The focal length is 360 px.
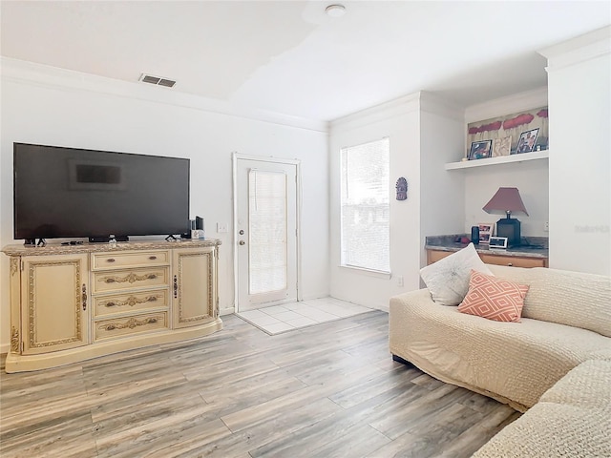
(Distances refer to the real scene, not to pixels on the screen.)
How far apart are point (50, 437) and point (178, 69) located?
9.84 ft

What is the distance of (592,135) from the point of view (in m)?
2.83

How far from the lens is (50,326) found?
9.71 ft

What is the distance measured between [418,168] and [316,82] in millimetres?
1506

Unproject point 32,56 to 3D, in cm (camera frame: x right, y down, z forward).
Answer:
(-234, -148, 309)

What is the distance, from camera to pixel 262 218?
4.73 meters

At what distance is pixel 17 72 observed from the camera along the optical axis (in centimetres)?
321

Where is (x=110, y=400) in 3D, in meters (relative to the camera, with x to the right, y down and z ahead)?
(-1.31, 1.15, 2.41)

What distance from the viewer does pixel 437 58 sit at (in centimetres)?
318

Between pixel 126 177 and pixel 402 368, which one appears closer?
pixel 402 368

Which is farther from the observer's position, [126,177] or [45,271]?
[126,177]

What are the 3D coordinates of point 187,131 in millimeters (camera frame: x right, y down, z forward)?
(-1359, -1128, 4141)

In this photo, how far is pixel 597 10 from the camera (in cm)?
246

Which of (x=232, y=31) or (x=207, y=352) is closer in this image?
(x=232, y=31)

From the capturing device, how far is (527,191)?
4035mm

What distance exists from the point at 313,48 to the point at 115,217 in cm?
237

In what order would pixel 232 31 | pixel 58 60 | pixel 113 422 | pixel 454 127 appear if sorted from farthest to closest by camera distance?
pixel 454 127, pixel 58 60, pixel 232 31, pixel 113 422

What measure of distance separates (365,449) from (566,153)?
110 inches

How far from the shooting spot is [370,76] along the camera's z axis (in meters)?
3.59

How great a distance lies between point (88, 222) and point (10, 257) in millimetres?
630

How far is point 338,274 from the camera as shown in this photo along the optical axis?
531cm

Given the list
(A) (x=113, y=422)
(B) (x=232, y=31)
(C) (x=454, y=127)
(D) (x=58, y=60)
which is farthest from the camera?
(C) (x=454, y=127)

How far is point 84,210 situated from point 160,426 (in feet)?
6.94
